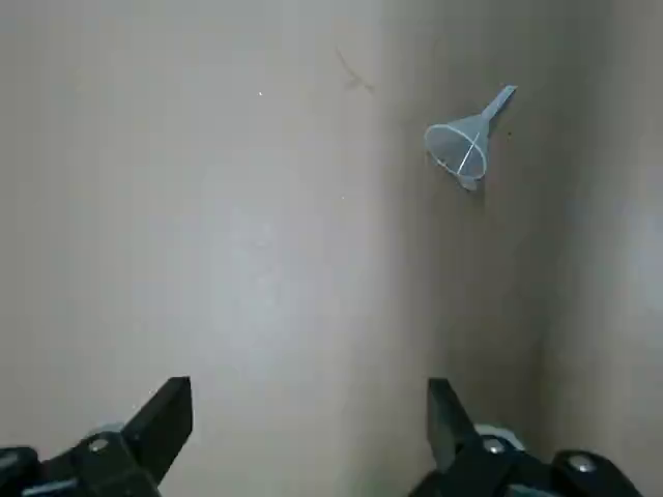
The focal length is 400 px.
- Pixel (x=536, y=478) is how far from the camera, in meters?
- 0.092 meters
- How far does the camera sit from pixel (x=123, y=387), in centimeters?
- 61.8 centimeters
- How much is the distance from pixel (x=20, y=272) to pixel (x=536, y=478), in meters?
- 0.704 meters
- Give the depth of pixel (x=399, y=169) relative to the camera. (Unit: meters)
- 0.541 meters
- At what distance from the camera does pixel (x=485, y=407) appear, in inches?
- 24.0 inches
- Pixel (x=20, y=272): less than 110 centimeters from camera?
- yep
